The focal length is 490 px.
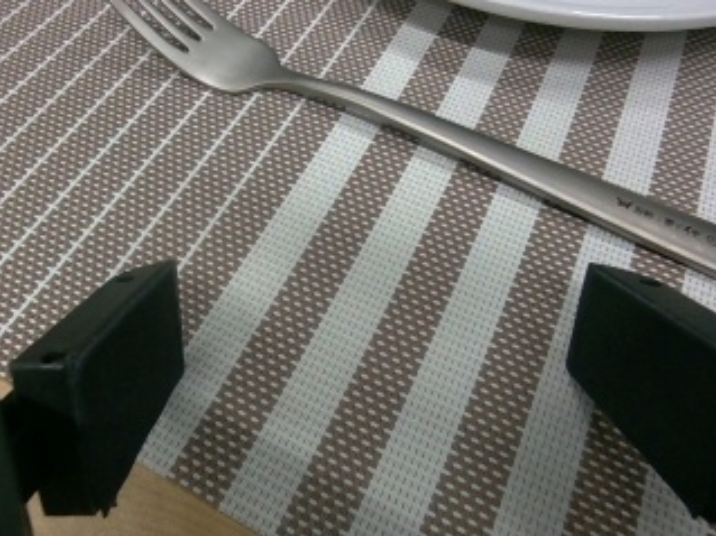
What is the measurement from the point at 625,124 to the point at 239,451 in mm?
126

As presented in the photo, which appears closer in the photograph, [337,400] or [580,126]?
[337,400]

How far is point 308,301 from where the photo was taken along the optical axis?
4.17 inches

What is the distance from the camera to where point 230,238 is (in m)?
0.112

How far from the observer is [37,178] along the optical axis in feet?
0.387

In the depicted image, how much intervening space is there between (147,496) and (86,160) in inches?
3.30

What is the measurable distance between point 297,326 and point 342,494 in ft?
0.111

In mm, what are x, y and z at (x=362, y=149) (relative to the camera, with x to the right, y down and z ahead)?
(1, -31, 126)

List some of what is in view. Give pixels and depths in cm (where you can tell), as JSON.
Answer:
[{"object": "plate", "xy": [627, 10]}, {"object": "placemat", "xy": [414, 371], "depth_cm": 10.0}]

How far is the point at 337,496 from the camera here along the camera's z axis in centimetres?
8.9

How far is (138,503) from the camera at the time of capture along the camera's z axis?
86mm

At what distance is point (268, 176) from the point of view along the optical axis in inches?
4.76

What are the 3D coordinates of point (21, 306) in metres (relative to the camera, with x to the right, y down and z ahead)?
(-0.074, 0.008, 0.102)

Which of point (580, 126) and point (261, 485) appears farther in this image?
point (580, 126)

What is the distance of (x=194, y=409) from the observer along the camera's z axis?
94mm

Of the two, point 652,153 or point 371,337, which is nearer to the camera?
point 371,337

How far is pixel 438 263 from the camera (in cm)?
11.2

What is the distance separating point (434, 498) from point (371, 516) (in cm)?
1.2
